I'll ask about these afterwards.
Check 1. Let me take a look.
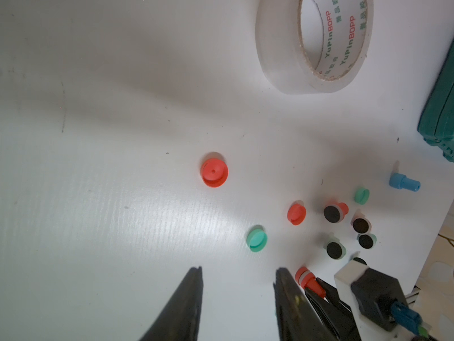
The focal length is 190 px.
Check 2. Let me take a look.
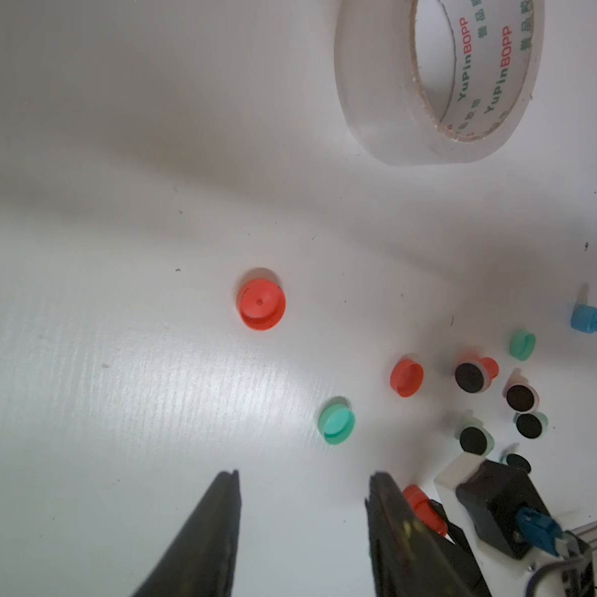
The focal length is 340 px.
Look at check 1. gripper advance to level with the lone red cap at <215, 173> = 10.3 cm
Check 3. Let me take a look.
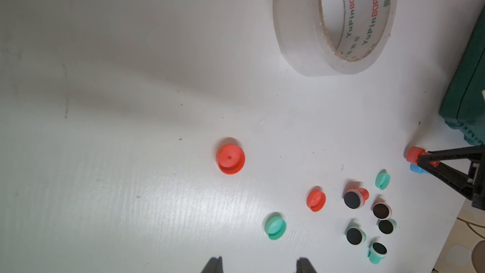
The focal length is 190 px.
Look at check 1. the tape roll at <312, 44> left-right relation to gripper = Right
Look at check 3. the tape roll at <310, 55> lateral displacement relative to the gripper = Right 4.1 cm
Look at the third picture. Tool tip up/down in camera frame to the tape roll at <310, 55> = Up
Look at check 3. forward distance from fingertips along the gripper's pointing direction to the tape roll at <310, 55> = 11.1 cm
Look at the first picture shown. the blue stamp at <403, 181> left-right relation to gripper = Right
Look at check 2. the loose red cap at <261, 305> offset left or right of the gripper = Left 2.4 cm
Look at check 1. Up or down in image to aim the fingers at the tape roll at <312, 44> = Up
